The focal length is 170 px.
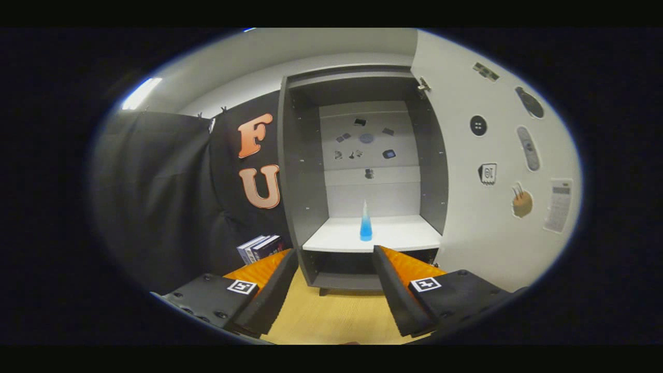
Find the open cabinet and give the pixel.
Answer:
(362, 175)

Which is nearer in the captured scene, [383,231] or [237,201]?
[383,231]

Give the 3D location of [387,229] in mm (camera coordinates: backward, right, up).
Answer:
(-530, 169, -136)

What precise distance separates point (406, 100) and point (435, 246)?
625mm

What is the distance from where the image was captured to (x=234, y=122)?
1.022 m

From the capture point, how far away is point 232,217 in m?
1.070

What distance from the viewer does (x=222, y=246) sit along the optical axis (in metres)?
1.003

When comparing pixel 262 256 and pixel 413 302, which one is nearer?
pixel 413 302

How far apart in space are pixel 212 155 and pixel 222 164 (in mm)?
174

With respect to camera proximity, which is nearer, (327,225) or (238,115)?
(327,225)

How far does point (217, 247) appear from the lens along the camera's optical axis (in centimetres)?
98.6

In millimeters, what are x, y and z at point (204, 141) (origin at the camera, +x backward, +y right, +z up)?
(-1022, -1079, 492)

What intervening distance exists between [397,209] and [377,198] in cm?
9.5

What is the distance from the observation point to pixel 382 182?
652 millimetres

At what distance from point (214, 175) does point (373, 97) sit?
121.8cm

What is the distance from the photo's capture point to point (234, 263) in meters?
1.016

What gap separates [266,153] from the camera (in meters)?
0.946

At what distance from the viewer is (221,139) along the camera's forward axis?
3.436 ft
